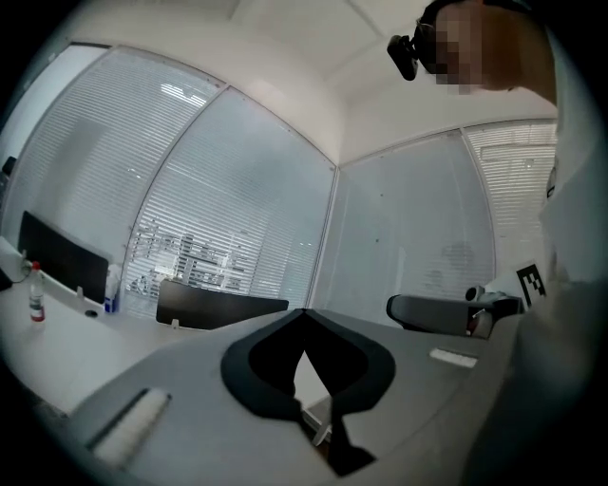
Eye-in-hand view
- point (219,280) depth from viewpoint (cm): 72.3
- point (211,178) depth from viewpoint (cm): 68.4
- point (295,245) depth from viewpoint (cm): 106.1
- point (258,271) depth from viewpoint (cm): 87.4
